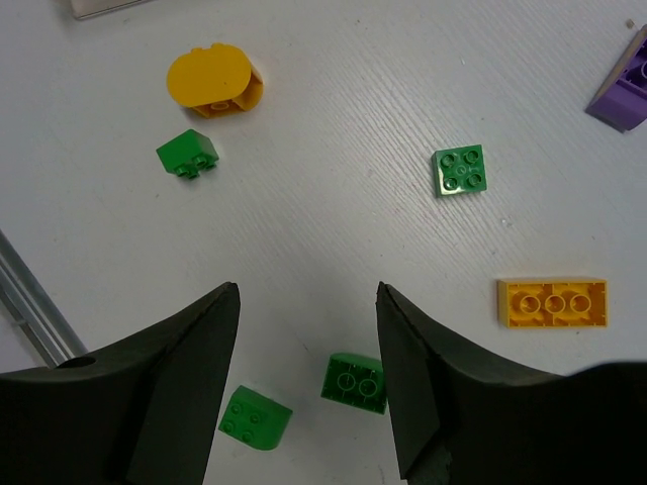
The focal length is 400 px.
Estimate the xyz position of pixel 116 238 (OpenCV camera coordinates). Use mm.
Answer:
(-173, -8, 329)

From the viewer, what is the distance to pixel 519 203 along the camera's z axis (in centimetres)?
28.5

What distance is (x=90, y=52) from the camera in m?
0.325

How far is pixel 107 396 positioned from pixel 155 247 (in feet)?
0.938

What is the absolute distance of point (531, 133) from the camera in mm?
282

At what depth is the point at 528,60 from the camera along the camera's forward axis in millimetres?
280

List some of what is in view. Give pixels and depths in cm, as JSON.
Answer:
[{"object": "purple lego", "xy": [622, 87], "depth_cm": 25.5}, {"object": "green square lego", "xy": [459, 171], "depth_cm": 27.0}, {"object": "orange-yellow lego", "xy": [552, 302], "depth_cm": 27.0}]

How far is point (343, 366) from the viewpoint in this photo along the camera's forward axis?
286 millimetres

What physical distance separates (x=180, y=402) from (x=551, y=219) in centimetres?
28.0

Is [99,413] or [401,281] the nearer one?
[99,413]

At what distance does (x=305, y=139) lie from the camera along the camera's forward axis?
304mm

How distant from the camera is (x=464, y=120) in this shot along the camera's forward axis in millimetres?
287

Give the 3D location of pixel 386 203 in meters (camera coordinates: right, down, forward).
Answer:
(0.047, -0.034, 0.297)

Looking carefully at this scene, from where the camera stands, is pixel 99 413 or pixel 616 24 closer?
pixel 99 413

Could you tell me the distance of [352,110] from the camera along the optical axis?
298 mm

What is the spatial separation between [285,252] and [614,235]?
0.780 ft

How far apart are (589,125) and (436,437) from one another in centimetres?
28.9

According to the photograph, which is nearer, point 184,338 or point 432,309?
point 184,338
